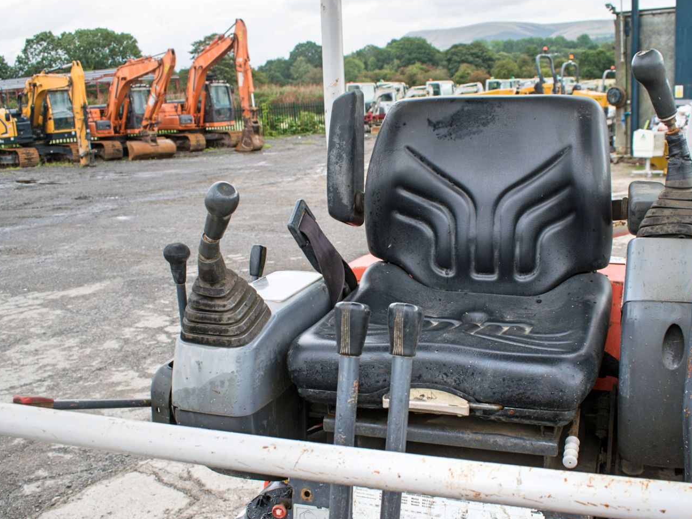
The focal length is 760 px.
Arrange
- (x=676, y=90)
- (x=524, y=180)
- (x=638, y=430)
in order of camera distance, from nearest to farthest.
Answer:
(x=638, y=430) → (x=524, y=180) → (x=676, y=90)

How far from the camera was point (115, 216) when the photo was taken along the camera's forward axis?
9.09 m

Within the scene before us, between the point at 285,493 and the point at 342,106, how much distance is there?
1.00m

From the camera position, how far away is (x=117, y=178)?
13.8 m

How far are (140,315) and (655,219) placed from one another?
381 cm

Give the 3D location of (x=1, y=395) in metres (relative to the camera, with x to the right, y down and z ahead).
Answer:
(-1.59, 0.63, 3.57)

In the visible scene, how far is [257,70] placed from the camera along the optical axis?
1790 inches

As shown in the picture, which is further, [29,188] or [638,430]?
[29,188]

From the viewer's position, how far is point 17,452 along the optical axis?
3.02 m

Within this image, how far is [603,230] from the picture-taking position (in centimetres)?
188

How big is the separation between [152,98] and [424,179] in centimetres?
1672

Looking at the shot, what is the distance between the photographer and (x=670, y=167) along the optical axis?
1474 millimetres

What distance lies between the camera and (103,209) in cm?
971

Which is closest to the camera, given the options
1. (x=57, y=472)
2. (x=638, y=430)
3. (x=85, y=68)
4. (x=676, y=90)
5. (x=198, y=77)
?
(x=638, y=430)

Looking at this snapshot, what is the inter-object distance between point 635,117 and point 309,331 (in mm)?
11667

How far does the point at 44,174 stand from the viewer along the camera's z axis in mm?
14907

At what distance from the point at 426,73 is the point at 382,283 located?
35.5 metres

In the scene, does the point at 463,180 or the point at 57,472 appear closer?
the point at 463,180

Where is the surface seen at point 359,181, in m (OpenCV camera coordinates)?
(0.04, -0.21, 2.08)

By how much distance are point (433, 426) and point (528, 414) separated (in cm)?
19

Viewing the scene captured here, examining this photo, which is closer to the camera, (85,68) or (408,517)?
(408,517)

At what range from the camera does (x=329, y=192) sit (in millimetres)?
2047

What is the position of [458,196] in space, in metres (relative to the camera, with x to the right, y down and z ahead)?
(0.30, -0.17, 2.00)
